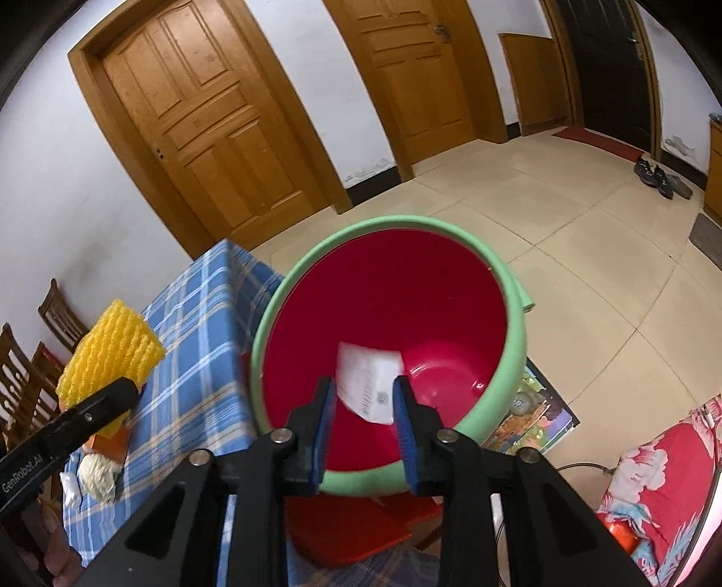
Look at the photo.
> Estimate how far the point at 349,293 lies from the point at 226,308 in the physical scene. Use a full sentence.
From the point at 226,308 to the point at 349,293 it is 0.142 metres.
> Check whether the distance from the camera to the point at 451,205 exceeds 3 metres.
no
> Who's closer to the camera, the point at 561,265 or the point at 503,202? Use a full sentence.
Of the point at 561,265 and the point at 503,202, the lower depth value goes to the point at 561,265.
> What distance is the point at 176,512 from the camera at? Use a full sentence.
From the viewpoint of this photo, the point at 176,512 is 0.046 metres away.
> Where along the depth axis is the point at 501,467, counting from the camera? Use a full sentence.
The camera sees the point at 501,467 at a depth of 0.066 metres.
